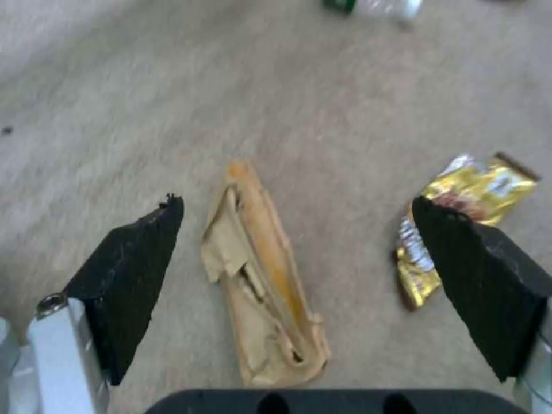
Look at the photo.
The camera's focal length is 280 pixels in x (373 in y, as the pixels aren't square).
Along the camera's viewing axis, the bag at x=265, y=276 is 26.1 centimeters out.
The spot at pixel x=318, y=20 has a depth from the camera of 46.5 centimeters.
The camera is separated from the spot at pixel x=430, y=349 by 29.6 centimeters.
Between the bag at x=265, y=276 and the spot at pixel x=127, y=100, the distance is 28.6 centimeters.
Seen from the camera, the spot at pixel x=368, y=330 lies at a depth of 30.0 centimeters.
